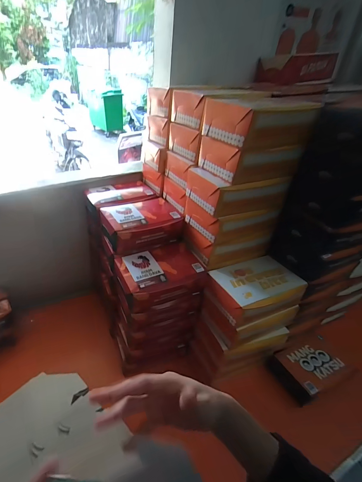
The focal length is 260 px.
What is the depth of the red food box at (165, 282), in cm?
56.7
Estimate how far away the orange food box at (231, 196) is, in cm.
53.3
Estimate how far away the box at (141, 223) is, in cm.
62.6
